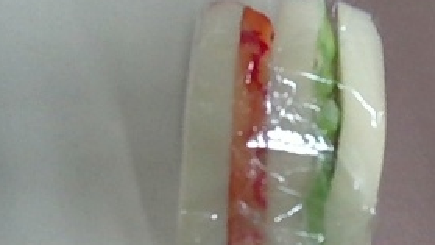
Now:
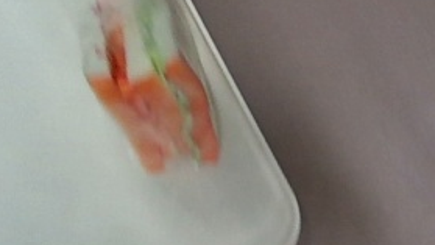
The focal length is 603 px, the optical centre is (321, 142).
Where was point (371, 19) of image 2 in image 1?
out of view
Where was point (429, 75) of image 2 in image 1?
out of view
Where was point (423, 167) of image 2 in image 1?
out of view
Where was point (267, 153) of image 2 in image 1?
out of view
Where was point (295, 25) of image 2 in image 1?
out of view
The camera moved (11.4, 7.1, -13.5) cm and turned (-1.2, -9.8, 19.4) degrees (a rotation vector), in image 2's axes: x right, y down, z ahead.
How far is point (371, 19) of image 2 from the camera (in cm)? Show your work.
Same point in image 1: out of view, so can't triangulate
Estimated depth ~ 37.6 cm
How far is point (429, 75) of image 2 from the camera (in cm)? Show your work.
Same point in image 1: out of view, so can't triangulate
Estimated depth ~ 37.5 cm
